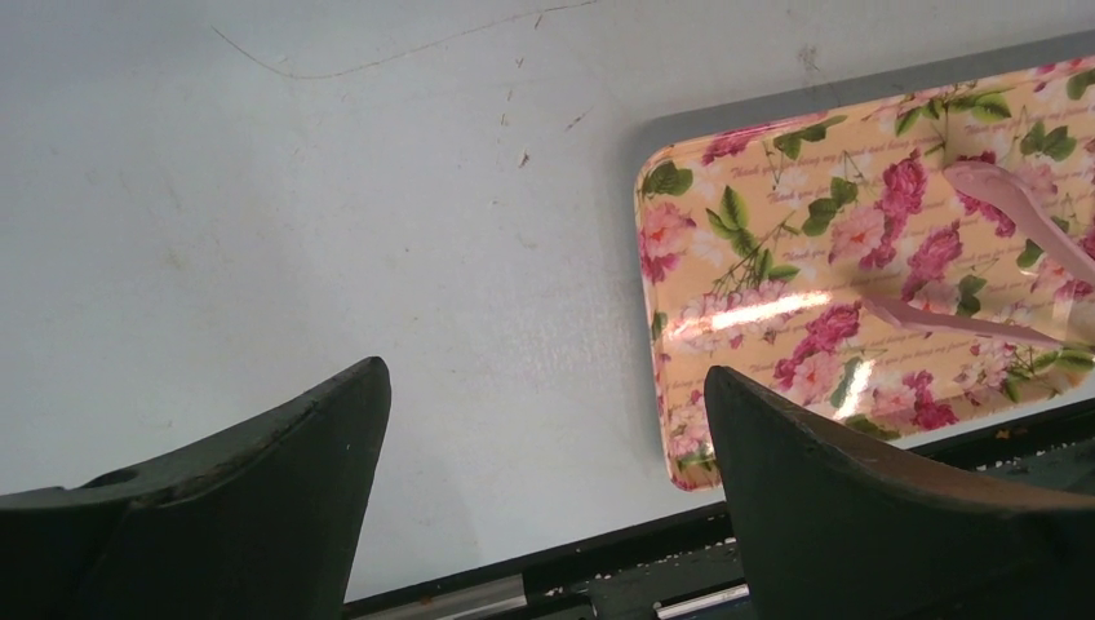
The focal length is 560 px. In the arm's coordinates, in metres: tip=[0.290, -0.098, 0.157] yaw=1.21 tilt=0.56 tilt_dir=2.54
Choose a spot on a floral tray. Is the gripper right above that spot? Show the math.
Floral tray: at (803, 213)
Spot straight below the gripper: (504, 250)
Error right in the picture ~ 0.164 m
Error up in the picture ~ 0.015 m
Picture right, in the arm's axes = (cos(yaw), sin(yaw)) = (cos(1.21), sin(1.21)) = (0.353, 0.936)
Picture up, in the arm's axes = (-sin(yaw), cos(yaw)) = (-0.936, 0.353)
Move = error right * picture right + error up * picture up = 0.164 * (0.353, 0.936) + 0.015 * (-0.936, 0.353) = (0.044, 0.159) m
Goal = tip + move = (0.290, -0.098) + (0.044, 0.159) = (0.334, 0.061) m
Distance to move = sqrt(0.044**2 + 0.159**2) = 0.165 m
Lined up (within 0.02 m)? 0.165 >= 0.02, so no
